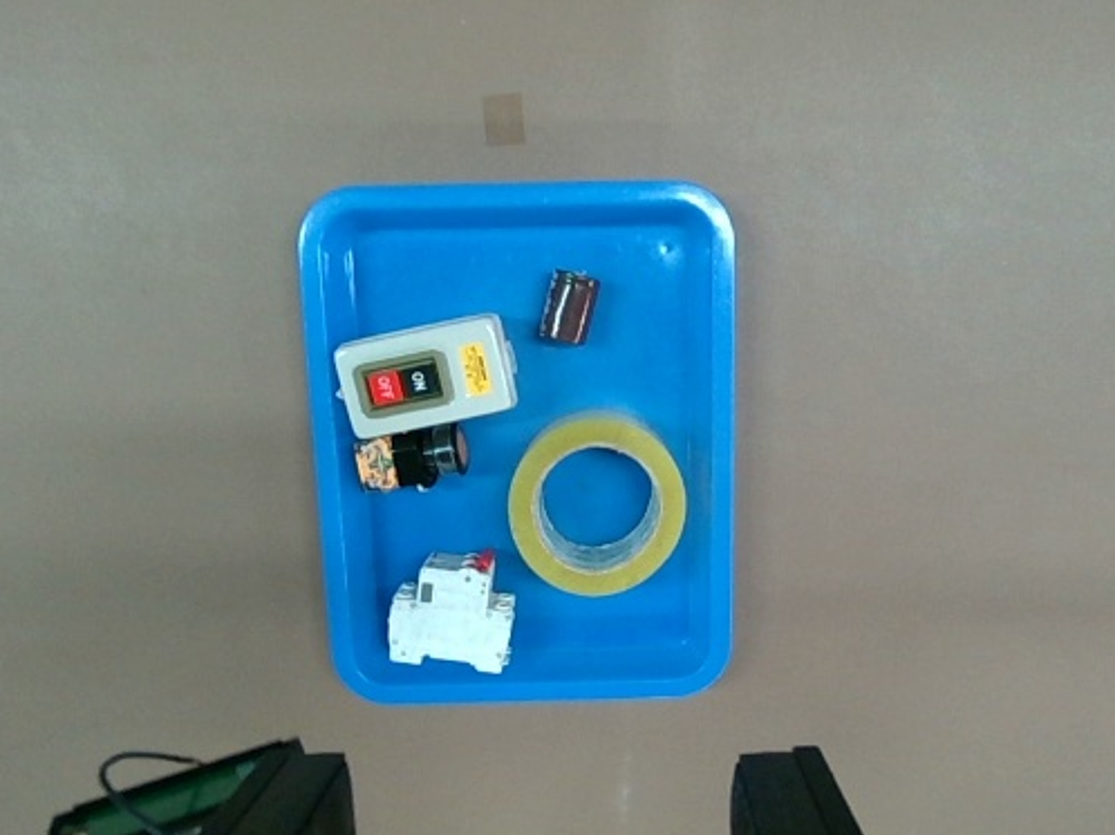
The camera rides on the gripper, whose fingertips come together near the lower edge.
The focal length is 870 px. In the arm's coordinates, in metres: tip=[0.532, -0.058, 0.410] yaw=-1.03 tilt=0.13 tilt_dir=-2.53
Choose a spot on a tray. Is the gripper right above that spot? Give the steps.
Tray: at (323, 482)
Spot straight below the gripper: (574, 439)
Offset right in the picture ≈ -0.160 m
Offset up in the picture ≈ -0.027 m
Picture right, in the arm's axes = (cos(yaw), sin(yaw)) = (cos(-1.03), sin(-1.03)) = (0.515, -0.857)
Picture up, in the arm's axes = (-sin(yaw), cos(yaw)) = (0.857, 0.515)
Move = offset right × picture right + offset up × picture up = -0.160 × (0.515, -0.857) + (-0.027) × (0.857, 0.515) = (-0.106, 0.123) m
Target = tip + move = (0.532, -0.058) + (-0.106, 0.123) = (0.426, 0.065) m
Distance to move = √((-0.106)² + 0.123²) = 0.162 m
Lined up (within 0.02 m)? 0.162 ≥ 0.02, so no
